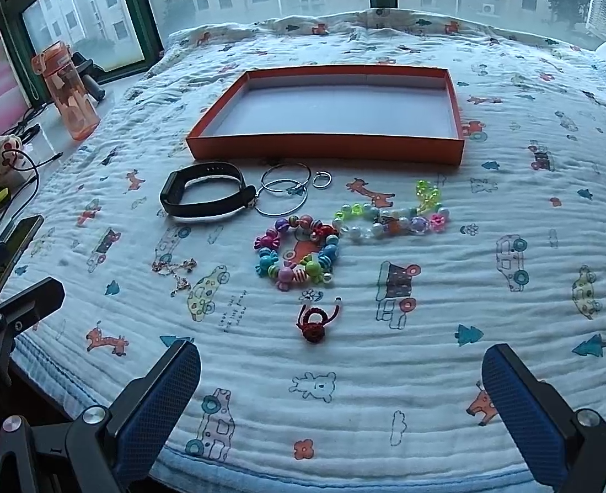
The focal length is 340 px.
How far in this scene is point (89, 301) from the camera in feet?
0.875

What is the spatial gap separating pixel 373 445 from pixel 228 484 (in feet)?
0.286

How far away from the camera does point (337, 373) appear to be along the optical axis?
0.639 feet

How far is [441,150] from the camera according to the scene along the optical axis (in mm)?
292

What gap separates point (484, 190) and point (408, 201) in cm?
7.6

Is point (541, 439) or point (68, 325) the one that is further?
point (68, 325)

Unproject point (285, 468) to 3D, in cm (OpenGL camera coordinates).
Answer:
(-1.3, -12.2, -15.9)

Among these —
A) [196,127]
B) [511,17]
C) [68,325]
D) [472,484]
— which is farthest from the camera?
[511,17]

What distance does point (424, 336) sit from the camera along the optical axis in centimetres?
20.0

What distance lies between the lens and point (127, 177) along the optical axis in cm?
39.2

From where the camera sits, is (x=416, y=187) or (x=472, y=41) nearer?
(x=416, y=187)

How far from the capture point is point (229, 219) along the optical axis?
0.993 feet

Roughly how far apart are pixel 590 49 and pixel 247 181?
80.1cm

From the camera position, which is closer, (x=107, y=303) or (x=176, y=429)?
(x=176, y=429)

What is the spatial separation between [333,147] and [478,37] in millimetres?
487

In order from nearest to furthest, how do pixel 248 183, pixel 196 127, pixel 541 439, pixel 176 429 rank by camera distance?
1. pixel 541 439
2. pixel 176 429
3. pixel 248 183
4. pixel 196 127

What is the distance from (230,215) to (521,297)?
252 millimetres

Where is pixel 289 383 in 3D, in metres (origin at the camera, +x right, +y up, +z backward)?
(-0.010, -0.083, -0.195)

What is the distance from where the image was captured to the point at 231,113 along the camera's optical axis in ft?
1.451

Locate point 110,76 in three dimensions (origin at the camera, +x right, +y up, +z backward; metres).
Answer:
(-0.615, 0.519, -0.838)

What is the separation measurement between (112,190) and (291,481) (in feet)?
1.254

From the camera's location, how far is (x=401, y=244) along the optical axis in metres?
0.252

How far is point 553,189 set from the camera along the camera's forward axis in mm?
259
